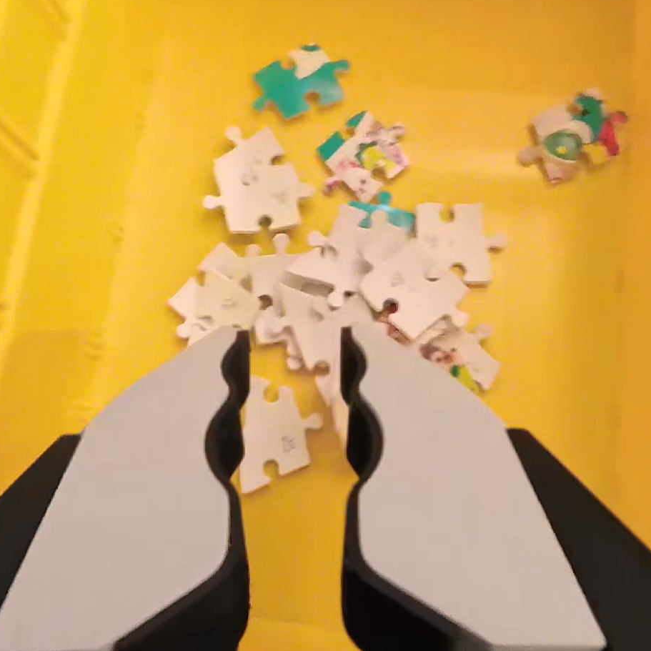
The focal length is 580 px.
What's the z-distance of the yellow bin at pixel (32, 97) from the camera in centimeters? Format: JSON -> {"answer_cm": 17.2}
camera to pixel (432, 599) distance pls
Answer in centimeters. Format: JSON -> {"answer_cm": 6.7}
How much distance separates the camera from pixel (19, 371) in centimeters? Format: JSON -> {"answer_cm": 16.9}
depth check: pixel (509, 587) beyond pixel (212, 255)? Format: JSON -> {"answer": false}
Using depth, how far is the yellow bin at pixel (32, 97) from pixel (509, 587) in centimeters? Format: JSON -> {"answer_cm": 18.0}
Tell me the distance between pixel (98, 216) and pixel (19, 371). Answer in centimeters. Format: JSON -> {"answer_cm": 6.5}
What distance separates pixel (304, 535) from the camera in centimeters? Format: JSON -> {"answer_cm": 19.1}
